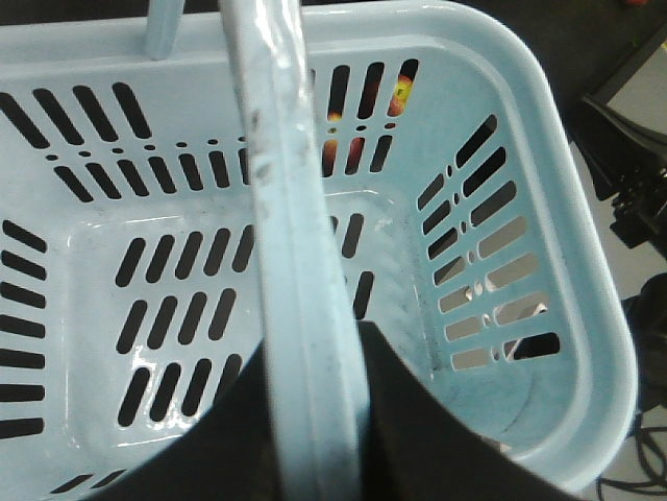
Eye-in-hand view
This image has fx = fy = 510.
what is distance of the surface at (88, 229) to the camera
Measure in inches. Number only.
13.5
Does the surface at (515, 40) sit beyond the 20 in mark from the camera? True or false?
False.
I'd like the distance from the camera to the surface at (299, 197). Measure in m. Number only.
0.088
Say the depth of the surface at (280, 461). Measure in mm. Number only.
78
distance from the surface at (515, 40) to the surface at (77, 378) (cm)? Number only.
30.1
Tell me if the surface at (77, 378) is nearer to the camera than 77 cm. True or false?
True.
